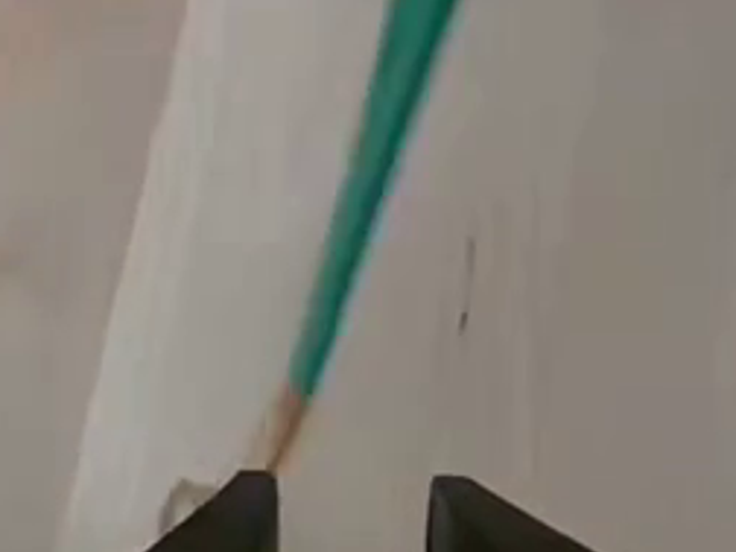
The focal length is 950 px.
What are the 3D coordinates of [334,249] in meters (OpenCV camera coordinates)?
(-0.008, -0.005, 0.210)

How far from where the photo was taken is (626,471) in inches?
7.94

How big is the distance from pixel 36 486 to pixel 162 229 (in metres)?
0.062

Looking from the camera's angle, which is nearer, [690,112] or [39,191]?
[39,191]

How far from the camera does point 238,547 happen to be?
8.0 cm

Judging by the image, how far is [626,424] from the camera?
20.4 centimetres

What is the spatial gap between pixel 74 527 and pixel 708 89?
0.562 ft

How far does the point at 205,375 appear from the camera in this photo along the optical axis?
0.651ft

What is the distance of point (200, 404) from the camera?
19.6cm

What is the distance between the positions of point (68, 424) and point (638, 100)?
14.6 cm

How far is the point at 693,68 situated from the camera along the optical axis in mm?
231

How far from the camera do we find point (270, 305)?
0.671 ft

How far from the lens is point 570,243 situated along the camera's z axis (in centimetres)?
21.5

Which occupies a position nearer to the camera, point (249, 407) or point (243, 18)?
point (249, 407)

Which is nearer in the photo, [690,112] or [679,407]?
[679,407]

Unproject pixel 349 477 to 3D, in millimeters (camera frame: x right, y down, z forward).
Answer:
(-4, 42, 195)

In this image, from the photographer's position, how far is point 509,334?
20.8 cm

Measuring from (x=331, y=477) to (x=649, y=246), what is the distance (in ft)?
0.284

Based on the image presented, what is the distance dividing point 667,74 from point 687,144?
1.8cm

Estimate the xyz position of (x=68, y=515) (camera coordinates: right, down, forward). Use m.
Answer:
(-0.062, 0.049, 0.187)

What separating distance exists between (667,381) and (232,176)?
104mm
